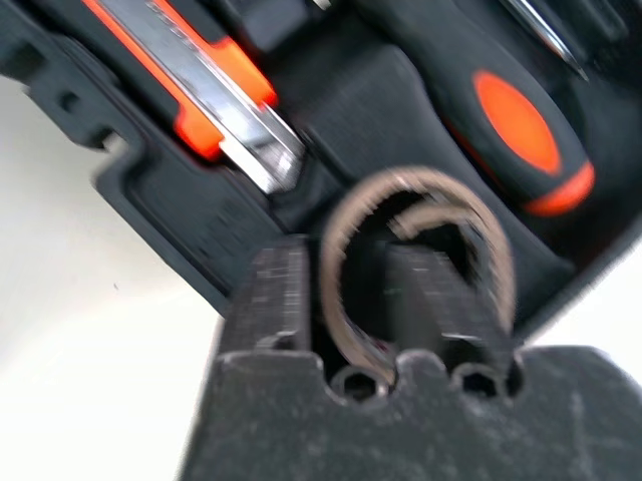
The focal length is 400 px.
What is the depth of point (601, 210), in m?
0.118
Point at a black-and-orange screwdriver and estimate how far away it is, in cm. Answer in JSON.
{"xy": [500, 114], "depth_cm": 10.8}
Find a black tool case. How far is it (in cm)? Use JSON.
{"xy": [351, 90], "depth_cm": 11.1}
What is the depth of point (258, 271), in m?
0.086
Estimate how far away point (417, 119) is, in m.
0.108
